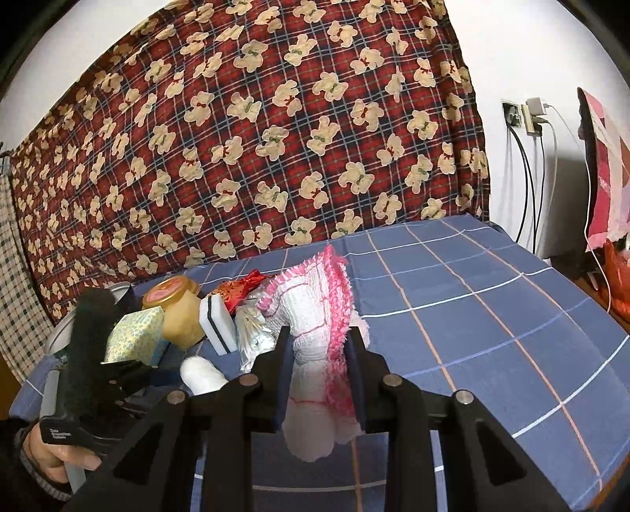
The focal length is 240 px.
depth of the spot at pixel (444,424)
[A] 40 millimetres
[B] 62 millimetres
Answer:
B
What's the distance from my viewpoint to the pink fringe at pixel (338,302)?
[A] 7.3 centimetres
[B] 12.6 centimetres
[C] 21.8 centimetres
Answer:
B
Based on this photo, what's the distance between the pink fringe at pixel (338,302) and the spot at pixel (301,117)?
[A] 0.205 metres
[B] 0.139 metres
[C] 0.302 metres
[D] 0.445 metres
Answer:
D
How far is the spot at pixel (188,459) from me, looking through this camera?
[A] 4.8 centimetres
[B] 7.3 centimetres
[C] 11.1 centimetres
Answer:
A
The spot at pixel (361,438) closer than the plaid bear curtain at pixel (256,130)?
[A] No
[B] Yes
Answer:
B
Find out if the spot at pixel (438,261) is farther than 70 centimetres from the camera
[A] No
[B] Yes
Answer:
A
